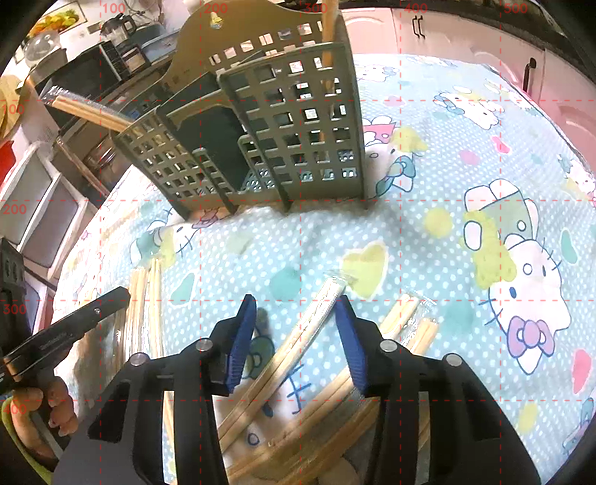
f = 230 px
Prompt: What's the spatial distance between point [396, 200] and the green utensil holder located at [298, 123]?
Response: 8.1 cm

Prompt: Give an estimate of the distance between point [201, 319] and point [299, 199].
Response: 10.9 cm

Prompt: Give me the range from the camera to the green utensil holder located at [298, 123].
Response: 11.0 cm

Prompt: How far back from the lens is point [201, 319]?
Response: 13.8 cm

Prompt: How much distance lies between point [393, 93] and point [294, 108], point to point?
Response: 21.6 cm

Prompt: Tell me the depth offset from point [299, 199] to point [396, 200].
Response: -2.3 cm

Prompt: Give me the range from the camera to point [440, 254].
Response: 11.6 cm

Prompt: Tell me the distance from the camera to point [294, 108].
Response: 10.1 cm

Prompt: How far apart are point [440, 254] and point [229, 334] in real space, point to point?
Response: 12.0 cm

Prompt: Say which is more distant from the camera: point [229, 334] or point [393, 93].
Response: point [393, 93]

